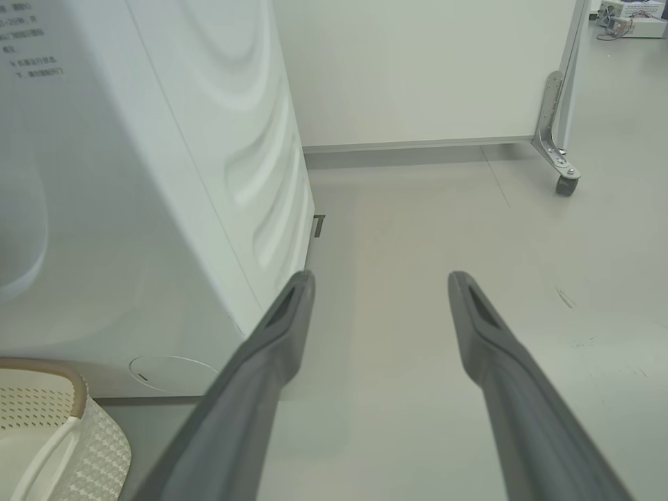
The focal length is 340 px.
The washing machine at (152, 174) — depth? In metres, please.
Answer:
0.245 m
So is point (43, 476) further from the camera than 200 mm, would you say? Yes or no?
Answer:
yes
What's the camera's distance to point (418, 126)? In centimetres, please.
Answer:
85.0 cm
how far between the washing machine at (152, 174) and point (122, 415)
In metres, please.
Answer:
0.408 m
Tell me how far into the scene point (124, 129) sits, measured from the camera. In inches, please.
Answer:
8.9 in
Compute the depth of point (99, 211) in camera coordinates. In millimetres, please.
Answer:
263 mm
